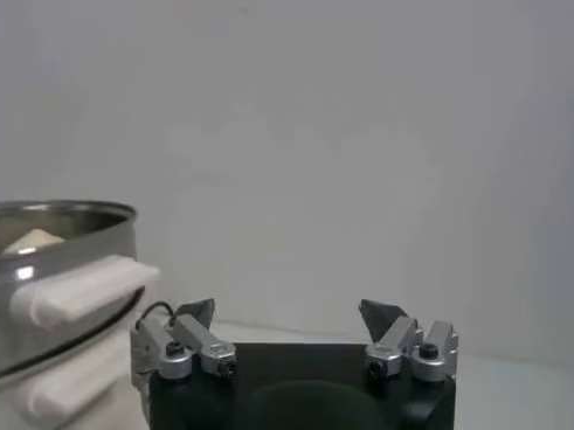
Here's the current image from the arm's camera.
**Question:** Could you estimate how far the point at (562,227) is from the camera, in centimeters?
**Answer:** 46.9 cm

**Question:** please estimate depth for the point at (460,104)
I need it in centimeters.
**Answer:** 47.2 cm

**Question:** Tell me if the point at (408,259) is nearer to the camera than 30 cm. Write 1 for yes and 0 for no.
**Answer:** 0

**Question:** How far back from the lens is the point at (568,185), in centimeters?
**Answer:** 45.9 cm

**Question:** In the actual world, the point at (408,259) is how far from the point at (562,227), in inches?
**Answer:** 7.1 in

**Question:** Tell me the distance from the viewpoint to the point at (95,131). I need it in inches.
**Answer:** 24.4 in

